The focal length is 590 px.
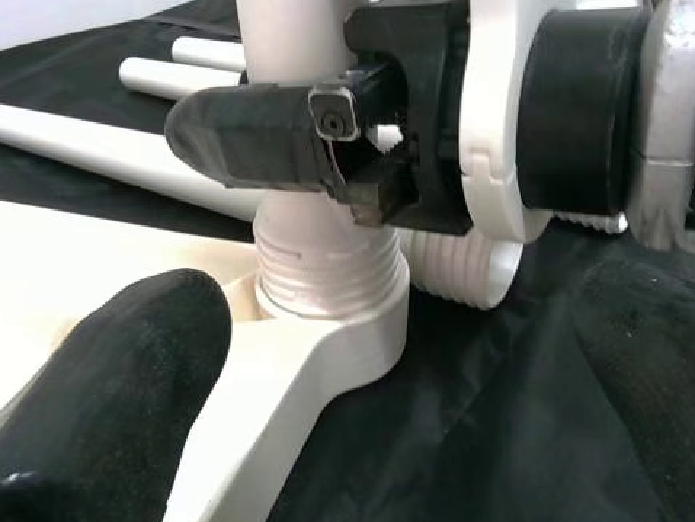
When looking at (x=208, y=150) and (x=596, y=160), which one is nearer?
(x=596, y=160)

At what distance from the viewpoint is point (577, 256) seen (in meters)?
0.318

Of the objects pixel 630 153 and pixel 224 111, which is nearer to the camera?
pixel 630 153

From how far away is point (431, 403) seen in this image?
0.793 ft

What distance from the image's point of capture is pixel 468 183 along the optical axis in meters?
0.121

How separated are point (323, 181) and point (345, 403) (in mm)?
127

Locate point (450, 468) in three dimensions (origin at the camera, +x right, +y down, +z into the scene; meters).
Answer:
(0.038, 0.076, 0.218)

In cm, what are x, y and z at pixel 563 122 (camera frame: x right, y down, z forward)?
(4.1, -2.6, 11.2)

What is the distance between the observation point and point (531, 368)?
25.3 cm

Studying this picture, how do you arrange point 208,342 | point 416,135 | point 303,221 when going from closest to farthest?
point 208,342 → point 416,135 → point 303,221

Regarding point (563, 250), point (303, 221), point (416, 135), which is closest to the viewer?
point (416, 135)

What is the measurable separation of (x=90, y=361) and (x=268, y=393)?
0.464 ft

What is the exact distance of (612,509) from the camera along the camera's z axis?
7.83 inches

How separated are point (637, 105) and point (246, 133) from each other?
0.294ft

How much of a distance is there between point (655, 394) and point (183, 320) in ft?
0.209

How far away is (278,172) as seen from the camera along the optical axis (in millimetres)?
150

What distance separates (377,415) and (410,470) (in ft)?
0.090

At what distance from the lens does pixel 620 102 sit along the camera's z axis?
10.7 centimetres

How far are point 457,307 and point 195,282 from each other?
209 millimetres

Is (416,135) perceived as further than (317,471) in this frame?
No

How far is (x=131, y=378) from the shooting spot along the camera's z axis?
69 mm

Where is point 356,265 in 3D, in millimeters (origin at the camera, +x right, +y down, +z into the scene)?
(4, 2, 215)

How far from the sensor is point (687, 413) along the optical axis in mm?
70
